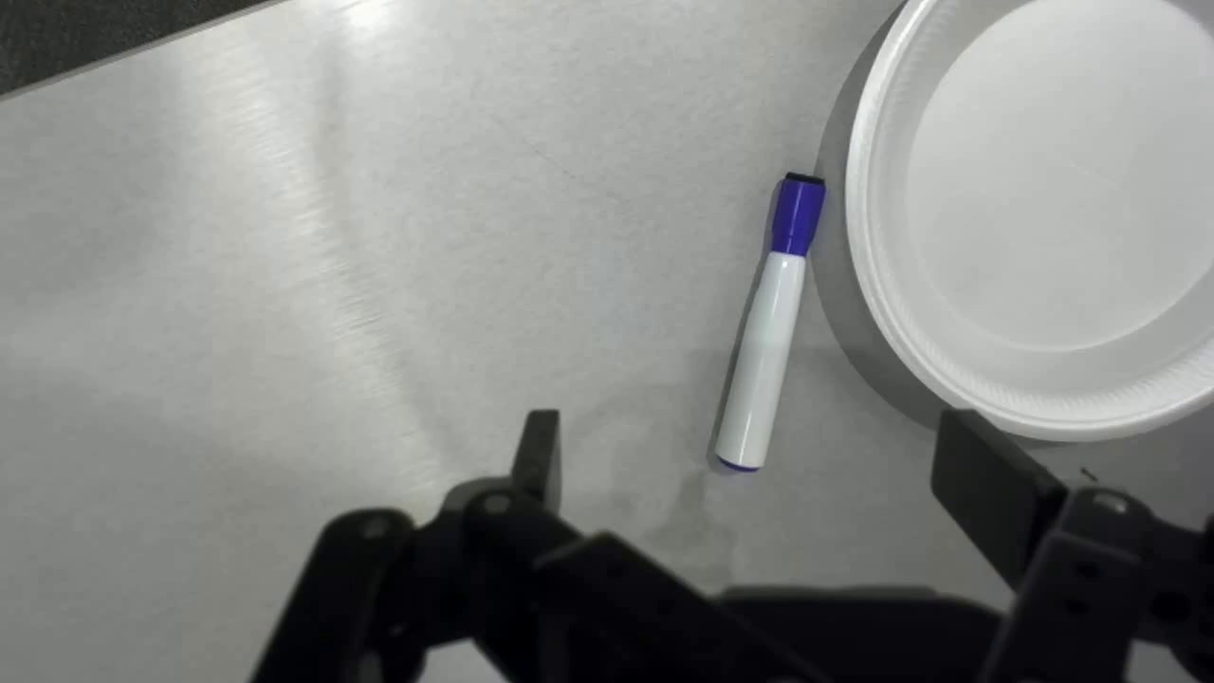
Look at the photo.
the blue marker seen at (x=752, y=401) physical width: 2.0 cm.
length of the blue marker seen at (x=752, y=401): 12.7 cm.
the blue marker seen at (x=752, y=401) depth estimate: 30.4 cm.
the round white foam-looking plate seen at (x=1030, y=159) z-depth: 30.1 cm.
